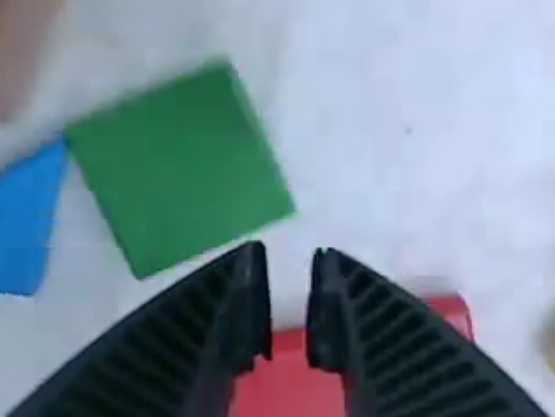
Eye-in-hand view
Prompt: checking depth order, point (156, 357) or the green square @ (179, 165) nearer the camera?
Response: Point (156, 357)

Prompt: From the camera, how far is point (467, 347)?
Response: 10.5cm

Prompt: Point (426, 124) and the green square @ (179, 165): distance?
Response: 5.3cm

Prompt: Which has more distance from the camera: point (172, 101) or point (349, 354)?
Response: Point (172, 101)

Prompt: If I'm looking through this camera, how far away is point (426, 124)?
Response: 16.9cm

